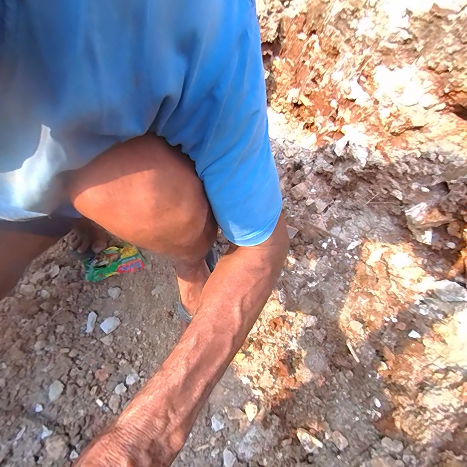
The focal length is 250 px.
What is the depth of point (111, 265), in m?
0.637
